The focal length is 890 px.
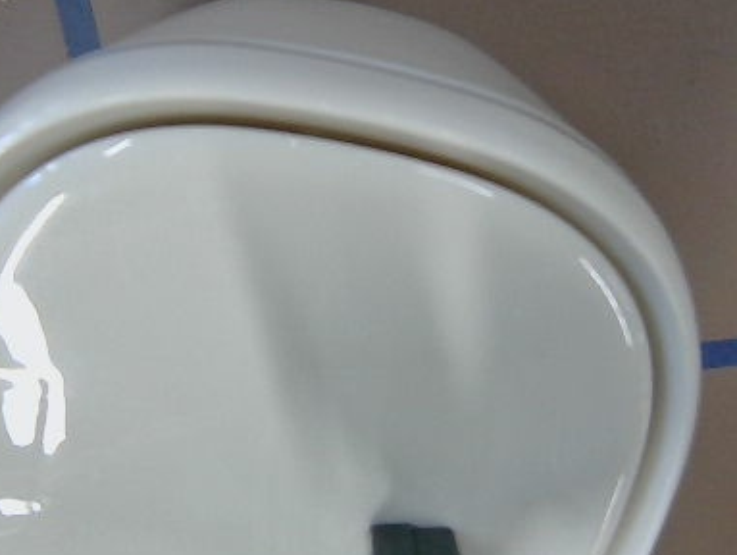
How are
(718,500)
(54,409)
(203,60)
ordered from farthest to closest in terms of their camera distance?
(718,500)
(54,409)
(203,60)

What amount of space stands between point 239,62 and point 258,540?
8.3 cm

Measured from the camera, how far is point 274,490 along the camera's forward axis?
0.152m

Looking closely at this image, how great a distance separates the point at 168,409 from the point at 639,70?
0.173 metres

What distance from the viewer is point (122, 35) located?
0.250 m

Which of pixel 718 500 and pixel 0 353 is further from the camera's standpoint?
pixel 718 500

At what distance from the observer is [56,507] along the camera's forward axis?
15.4 centimetres

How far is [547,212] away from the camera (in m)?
0.129

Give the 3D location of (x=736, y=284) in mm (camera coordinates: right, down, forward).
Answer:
(115, 2, 280)

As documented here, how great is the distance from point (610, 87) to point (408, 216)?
0.484ft

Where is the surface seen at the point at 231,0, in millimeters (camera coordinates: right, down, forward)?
(-37, -75, 238)

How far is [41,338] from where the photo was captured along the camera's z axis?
0.140 meters

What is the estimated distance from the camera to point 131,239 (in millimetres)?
132

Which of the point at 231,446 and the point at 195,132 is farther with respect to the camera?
the point at 231,446

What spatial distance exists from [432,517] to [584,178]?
2.51 inches

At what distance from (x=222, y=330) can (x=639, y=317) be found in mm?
64

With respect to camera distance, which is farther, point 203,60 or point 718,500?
point 718,500

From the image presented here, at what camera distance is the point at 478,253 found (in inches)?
5.19

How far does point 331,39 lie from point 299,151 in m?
0.082

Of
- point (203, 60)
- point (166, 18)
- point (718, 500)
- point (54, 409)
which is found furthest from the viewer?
point (718, 500)

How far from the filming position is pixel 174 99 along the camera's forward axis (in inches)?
4.82

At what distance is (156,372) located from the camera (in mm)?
143

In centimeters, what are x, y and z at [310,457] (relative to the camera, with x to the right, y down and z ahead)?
(-1.0, 3.0, 14.9)
